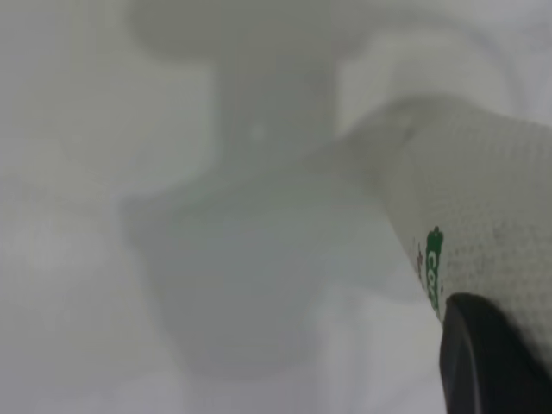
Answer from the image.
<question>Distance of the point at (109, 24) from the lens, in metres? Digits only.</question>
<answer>0.218</answer>
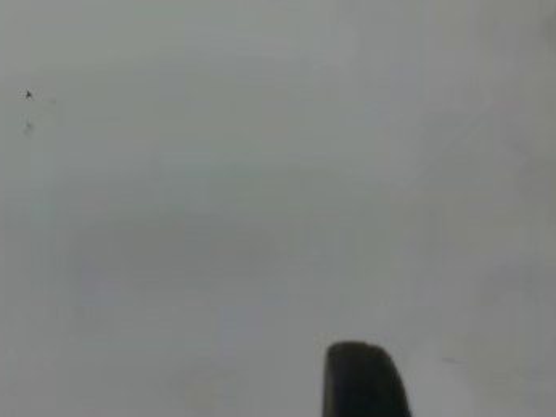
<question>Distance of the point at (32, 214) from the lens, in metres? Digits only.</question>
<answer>0.513</answer>
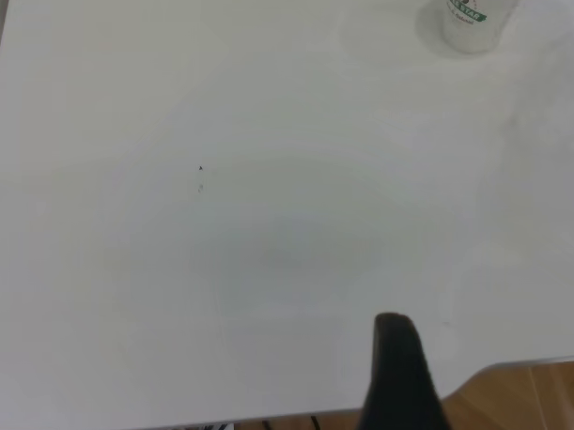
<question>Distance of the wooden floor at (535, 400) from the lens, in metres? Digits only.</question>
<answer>1.187</answer>
